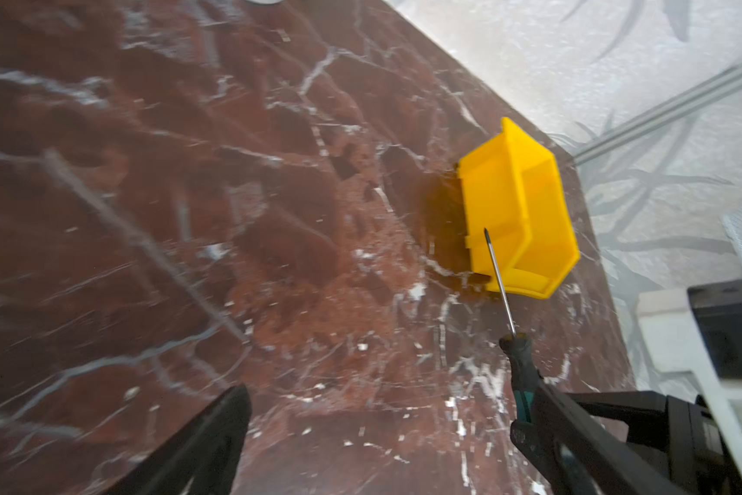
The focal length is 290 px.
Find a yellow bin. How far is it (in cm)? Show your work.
Location: (509, 172)
Endpoints: (494, 137), (535, 297)
Apparent size = √((535 − 494)² + (297 − 137)²) = 165 px
True size ≈ 18.8 cm
Distance = focal length × true size ÷ apparent size = 290 × 18.8 ÷ 165 = 33.0 cm
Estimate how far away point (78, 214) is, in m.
0.151
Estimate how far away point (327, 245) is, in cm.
23.7
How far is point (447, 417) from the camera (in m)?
0.262
